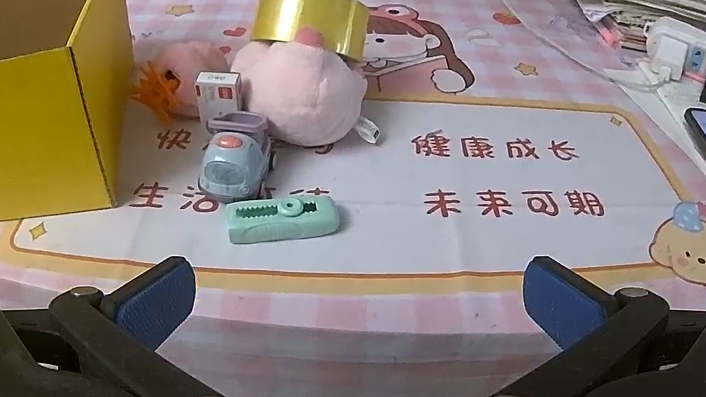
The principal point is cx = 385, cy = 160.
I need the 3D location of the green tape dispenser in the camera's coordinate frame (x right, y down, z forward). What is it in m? (-0.046, 0.048, 0.301)
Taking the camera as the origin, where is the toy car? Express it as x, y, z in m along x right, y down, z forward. (-0.075, 0.014, 0.310)
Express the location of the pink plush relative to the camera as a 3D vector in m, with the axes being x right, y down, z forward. (-0.038, -0.031, 0.341)
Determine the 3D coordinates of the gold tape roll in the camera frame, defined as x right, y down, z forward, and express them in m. (-0.035, -0.086, 0.359)
